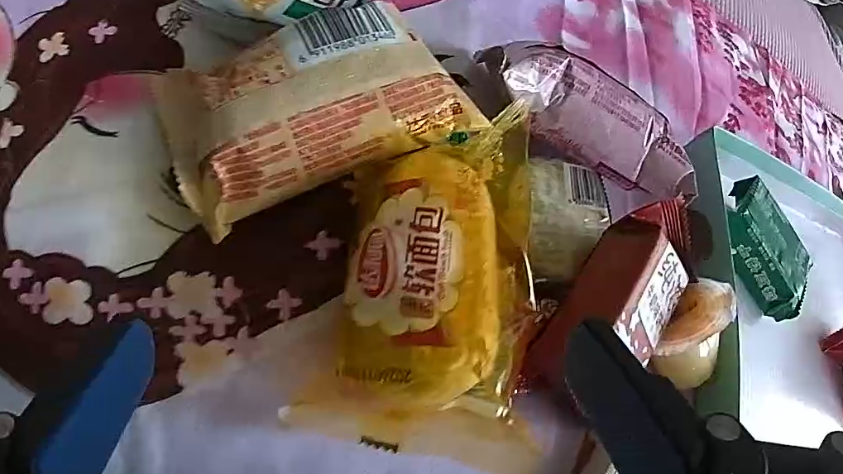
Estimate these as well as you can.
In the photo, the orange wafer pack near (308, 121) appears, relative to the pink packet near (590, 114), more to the left.
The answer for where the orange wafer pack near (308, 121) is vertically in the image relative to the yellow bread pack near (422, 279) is up.
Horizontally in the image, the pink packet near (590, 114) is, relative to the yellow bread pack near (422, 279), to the right.
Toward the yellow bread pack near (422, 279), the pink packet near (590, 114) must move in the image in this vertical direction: down.
